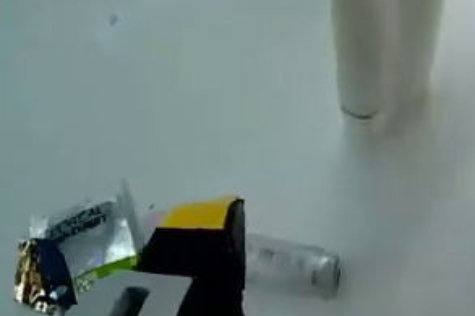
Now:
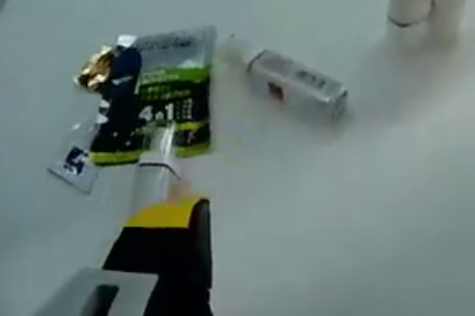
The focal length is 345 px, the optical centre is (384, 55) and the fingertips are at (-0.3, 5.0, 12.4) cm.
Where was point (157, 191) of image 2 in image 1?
out of view
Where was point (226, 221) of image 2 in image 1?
out of view
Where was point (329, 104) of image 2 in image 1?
[319, 275]
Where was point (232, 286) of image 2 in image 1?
out of view
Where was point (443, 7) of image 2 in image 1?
[405, 60]
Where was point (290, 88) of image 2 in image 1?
[261, 274]
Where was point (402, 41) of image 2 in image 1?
[369, 134]
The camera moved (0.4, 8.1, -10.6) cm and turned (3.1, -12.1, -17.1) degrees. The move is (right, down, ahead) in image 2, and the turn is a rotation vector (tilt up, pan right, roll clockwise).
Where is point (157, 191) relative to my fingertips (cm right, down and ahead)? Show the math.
In image 1: out of view, so can't triangulate
Depth: about 17.0 cm
Right of the camera: about -14.3 cm
Down from the camera: about 8.6 cm
Offset = (right, down, depth) - fingertips = (-14.3, 8.6, 17.0) - (-0.3, 5.0, 12.4) = (-14.0, 3.6, 4.6) cm
Would the fingertips close on that exact spot? no
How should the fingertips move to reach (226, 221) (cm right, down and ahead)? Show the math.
In image 1: out of view, so can't triangulate
Depth: about 19.1 cm
Right of the camera: about -10.5 cm
Down from the camera: about 10.9 cm
Offset = (right, down, depth) - fingertips = (-10.5, 10.9, 19.1) - (-0.3, 5.0, 12.4) = (-10.2, 5.9, 6.7) cm
Would the fingertips close on that exact spot? no
